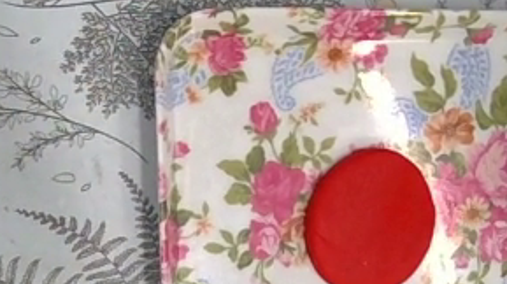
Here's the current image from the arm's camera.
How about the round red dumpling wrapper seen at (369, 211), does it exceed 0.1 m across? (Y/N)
N
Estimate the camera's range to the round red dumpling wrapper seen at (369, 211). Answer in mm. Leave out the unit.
328
